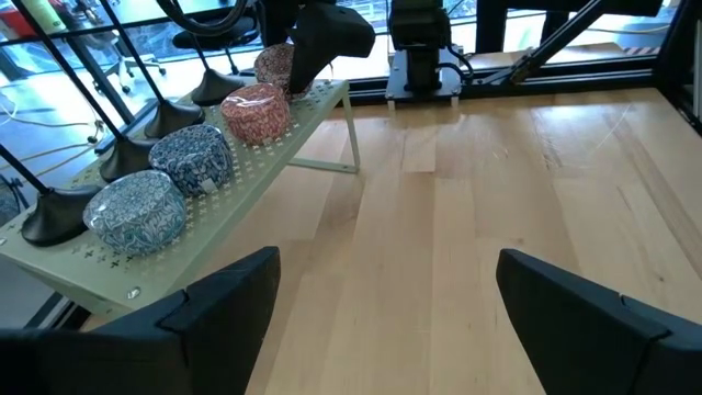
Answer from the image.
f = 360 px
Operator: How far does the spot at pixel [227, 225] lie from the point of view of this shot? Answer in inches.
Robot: 11
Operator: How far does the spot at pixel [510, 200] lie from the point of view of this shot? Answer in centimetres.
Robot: 42
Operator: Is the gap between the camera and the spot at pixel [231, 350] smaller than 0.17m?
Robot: yes
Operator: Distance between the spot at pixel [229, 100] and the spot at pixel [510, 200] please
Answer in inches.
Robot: 13
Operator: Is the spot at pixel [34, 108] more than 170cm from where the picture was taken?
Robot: yes
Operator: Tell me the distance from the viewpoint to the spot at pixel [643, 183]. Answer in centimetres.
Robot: 40
